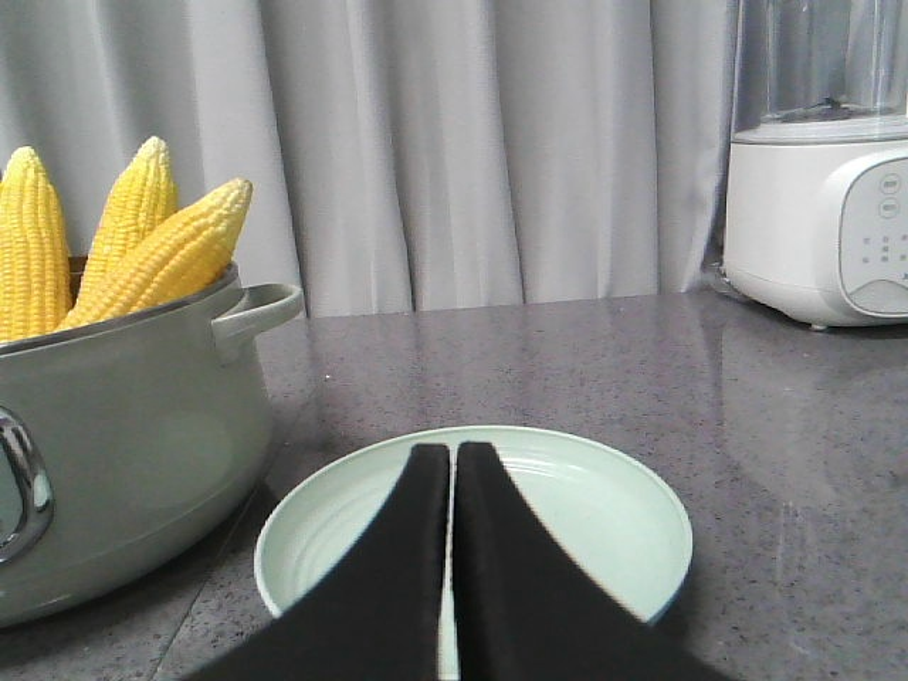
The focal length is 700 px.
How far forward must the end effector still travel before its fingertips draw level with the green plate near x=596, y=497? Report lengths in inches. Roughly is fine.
8 inches.
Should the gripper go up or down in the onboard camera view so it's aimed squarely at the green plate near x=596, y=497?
Down.
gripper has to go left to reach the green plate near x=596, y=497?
No.
